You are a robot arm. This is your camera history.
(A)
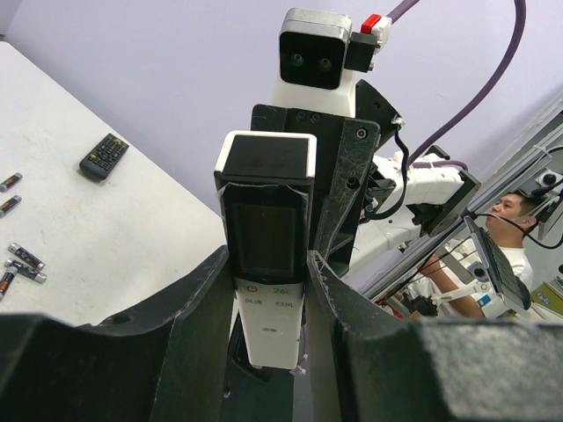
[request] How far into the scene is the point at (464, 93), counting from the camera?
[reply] Maybe 75.5 cm.
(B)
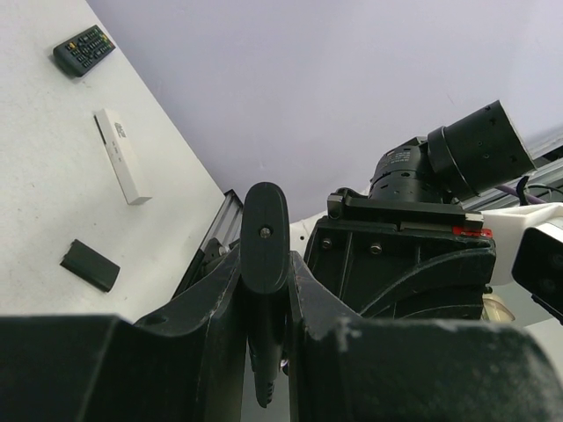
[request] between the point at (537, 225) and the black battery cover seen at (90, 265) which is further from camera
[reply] Probably the black battery cover seen at (90, 265).
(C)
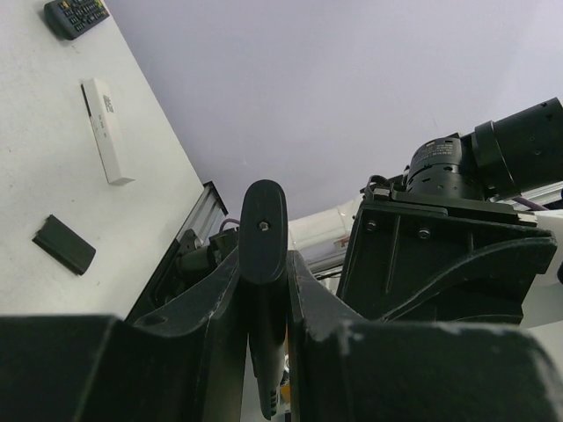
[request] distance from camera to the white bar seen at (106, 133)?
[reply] Somewhere near 47.3 cm.
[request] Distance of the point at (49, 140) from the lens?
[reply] Somewhere near 39.6 cm.
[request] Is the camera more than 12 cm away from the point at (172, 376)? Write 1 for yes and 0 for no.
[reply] 0
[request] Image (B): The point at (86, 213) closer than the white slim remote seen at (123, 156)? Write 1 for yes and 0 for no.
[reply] 1
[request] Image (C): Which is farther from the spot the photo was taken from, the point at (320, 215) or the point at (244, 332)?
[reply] Farther: the point at (320, 215)
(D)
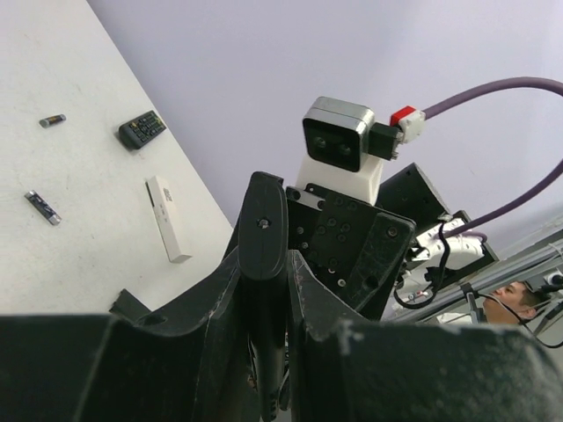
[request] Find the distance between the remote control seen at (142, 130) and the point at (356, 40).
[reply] Just about 47.7 cm.
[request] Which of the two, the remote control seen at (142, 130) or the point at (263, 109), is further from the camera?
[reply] Looks like the point at (263, 109).
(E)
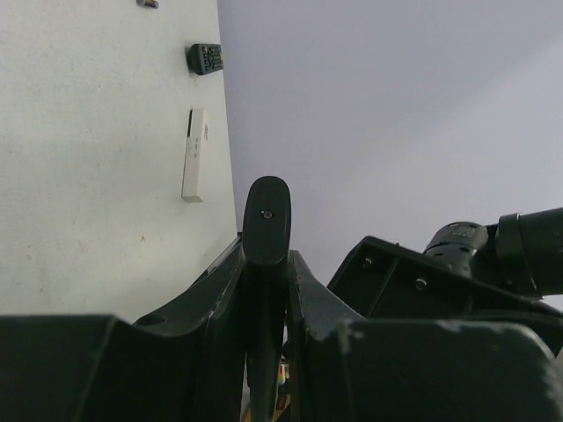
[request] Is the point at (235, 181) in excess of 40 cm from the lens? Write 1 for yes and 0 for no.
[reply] 1
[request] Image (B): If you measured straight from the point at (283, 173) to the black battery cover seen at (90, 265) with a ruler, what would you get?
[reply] They're about 50.6 cm apart.
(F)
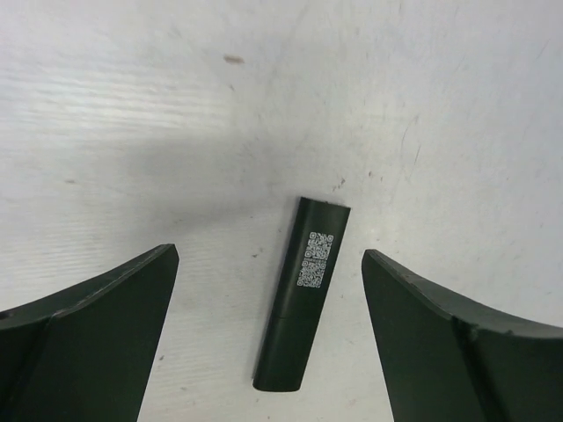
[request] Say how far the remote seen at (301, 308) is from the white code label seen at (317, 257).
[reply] Around 4.0 cm, point to point.
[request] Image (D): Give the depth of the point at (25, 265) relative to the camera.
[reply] Maybe 32.4 cm.
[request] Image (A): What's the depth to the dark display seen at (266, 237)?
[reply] Looks like 11.6 cm.
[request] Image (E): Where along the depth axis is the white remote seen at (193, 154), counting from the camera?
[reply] 52.6 cm.
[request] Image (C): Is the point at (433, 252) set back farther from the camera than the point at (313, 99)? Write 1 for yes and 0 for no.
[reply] 0
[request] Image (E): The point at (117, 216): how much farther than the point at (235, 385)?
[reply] The point at (117, 216) is 25.4 cm farther back.
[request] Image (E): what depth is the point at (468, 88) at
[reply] It's roughly 73.6 cm from the lens.
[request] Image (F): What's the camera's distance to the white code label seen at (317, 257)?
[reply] About 25.1 cm.
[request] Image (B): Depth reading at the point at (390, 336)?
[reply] I'd estimate 3.3 cm.
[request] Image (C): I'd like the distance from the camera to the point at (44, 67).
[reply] The depth is 42.7 cm.
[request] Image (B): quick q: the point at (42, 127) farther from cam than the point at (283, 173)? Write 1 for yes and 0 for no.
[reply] 0
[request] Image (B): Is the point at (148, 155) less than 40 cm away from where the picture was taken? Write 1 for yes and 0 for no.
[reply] 0
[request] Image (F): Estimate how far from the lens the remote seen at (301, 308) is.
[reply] Somewhere near 25.6 cm.
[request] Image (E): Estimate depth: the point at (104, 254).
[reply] That's 32.5 cm.
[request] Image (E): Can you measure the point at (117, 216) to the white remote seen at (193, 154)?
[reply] 20.5 cm or so.
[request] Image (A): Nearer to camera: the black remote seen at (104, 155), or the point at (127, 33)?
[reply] Going with the black remote seen at (104, 155).
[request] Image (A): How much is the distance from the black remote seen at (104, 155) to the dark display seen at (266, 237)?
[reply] Roughly 61.7 cm in a straight line.
